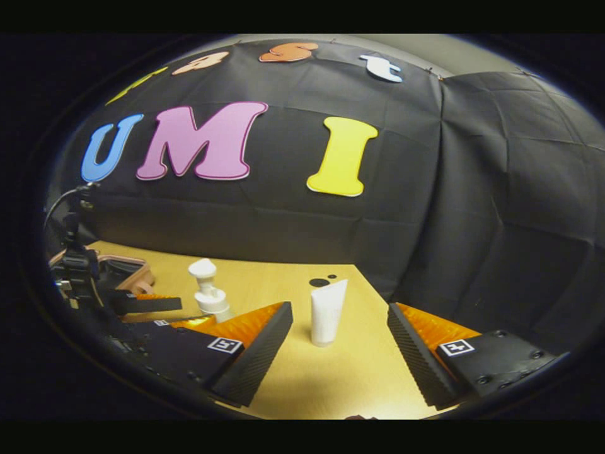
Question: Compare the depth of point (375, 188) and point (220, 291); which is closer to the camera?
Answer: point (220, 291)

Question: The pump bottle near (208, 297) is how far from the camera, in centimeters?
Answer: 23.1

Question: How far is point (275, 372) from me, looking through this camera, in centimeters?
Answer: 20.7

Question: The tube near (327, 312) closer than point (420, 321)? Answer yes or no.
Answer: No

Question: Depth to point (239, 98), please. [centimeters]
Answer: 42.3

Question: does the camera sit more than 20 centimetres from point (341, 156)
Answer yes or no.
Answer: Yes

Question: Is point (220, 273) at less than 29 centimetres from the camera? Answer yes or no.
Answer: No

